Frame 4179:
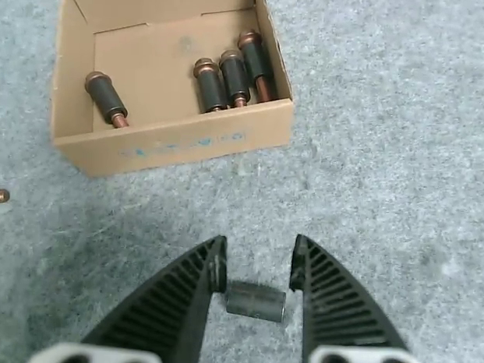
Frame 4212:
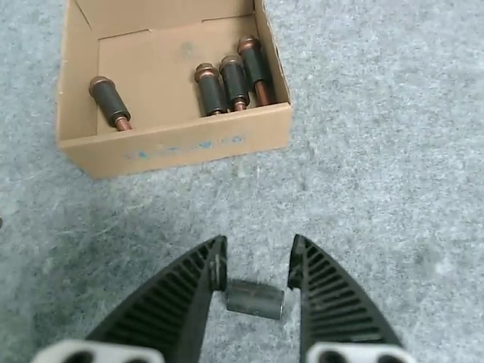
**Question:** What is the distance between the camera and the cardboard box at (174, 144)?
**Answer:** 0.232 m

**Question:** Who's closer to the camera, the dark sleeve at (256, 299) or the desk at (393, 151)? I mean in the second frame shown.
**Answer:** The dark sleeve

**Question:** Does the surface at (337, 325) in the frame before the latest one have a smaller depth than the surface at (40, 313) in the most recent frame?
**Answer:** Yep

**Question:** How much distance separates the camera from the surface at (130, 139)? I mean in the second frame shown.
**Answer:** 0.219 m

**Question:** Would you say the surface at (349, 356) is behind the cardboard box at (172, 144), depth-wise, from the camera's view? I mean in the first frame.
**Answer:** Nope

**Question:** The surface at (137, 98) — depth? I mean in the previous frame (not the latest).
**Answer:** 0.289 m

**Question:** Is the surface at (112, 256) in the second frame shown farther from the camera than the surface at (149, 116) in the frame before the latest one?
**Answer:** Nope

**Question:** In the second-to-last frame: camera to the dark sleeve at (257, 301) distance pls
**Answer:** 0.207 m

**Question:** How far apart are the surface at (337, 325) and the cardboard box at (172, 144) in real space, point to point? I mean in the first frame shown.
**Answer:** 0.175 m

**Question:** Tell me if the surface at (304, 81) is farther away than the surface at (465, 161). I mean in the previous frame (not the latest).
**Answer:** Yep

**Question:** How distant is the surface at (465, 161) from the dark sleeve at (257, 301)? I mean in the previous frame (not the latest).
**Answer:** 0.178 m

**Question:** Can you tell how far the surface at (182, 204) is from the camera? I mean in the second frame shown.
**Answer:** 0.249 m

